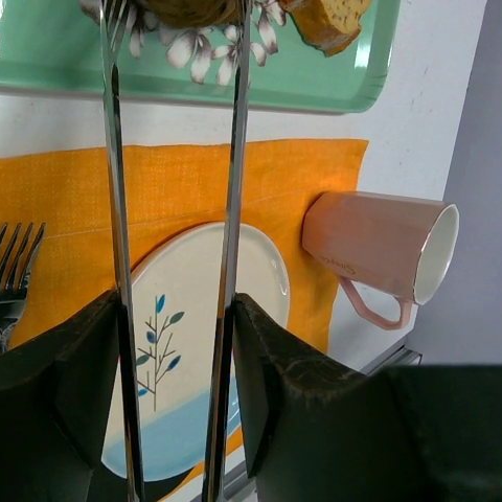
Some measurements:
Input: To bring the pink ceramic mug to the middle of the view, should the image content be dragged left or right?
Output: Left
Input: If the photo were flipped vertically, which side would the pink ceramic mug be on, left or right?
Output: Right
